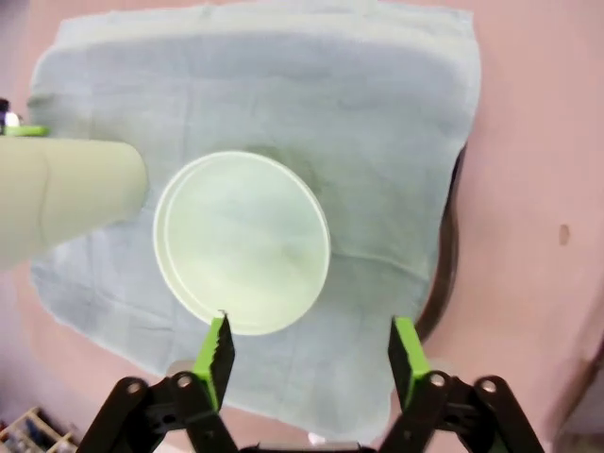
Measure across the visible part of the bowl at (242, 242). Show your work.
Real size ≈ 11.2 cm
Opposite edges: (241, 152), (241, 334)
Size in the image = 334 - 152 = 182 px
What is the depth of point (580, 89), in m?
0.17
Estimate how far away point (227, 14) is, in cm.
21.2
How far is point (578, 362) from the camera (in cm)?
21.4
